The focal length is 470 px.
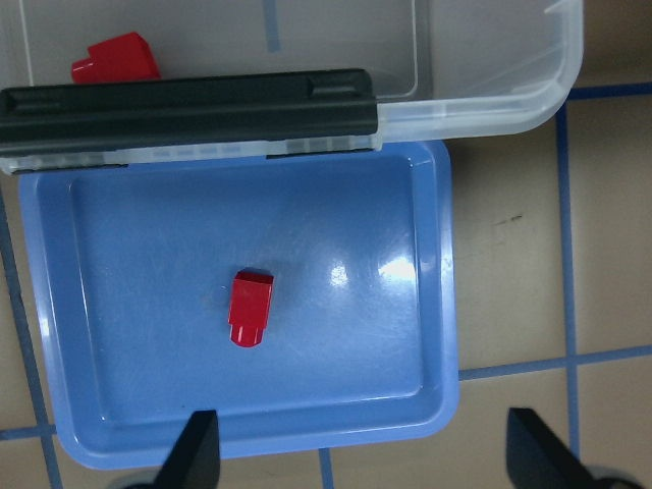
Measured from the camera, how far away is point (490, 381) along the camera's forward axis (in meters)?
0.43

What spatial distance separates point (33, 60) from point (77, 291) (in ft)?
0.60

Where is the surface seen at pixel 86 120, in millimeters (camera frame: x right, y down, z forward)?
(-111, -56, 214)

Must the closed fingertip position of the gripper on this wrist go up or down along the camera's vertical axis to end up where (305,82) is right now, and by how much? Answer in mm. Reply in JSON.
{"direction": "up", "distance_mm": 135}

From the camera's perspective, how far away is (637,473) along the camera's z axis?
0.46 m

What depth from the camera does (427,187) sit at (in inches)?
15.31

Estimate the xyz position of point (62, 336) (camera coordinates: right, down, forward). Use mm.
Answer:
(-212, 74, 373)

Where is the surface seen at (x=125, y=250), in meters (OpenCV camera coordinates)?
(-0.168, 0.005, 0.388)

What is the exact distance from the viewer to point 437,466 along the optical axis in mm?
437

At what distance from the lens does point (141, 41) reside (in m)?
0.34

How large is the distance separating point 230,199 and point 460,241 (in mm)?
200

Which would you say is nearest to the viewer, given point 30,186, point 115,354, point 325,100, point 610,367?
point 325,100

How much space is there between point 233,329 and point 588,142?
342mm

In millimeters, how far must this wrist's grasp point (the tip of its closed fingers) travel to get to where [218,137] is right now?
138

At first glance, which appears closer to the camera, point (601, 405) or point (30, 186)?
point (30, 186)

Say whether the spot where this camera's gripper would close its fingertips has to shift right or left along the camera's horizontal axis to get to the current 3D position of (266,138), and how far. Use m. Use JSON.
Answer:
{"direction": "left", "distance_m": 0.042}

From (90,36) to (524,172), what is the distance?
0.37 m

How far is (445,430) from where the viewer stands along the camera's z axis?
0.43m

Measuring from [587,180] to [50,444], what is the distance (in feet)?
1.71

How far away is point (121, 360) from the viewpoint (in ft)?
1.31

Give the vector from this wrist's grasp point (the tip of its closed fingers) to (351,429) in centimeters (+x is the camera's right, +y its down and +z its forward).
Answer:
(0.7, 9.9, 23.9)

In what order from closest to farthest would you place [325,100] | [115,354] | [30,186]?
[325,100] → [30,186] → [115,354]

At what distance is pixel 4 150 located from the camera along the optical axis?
212 millimetres

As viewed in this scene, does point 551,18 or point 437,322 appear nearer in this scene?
point 551,18

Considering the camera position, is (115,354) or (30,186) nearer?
(30,186)

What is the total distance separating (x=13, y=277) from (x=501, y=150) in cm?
42.1

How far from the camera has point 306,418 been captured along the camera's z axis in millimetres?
409
